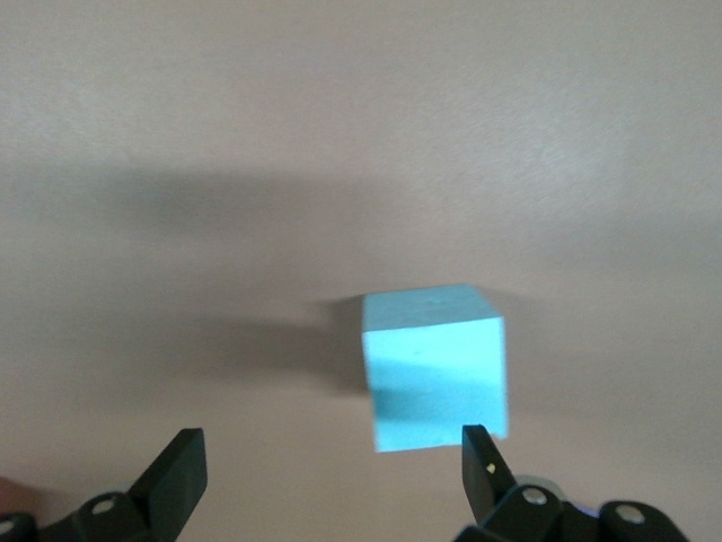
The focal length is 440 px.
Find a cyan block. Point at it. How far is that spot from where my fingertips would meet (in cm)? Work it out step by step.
Where the fingertips would meet: at (334, 431), depth ≈ 16.4 cm
Cyan block: at (434, 356), depth ≈ 19.6 cm
Ahead = object depth − fingertip depth = 19.6 − 16.4 = 3.2 cm
Right of the fingertips ≈ 4.3 cm
Down from the fingertips ≈ -2.2 cm
Straight-line distance = √(ahead² + right² + down²) = √(3.2² + 4.3² + (-2.2)²) = 5.8 cm
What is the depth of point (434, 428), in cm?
20.3
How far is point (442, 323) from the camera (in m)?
0.20
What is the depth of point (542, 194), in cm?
23.5
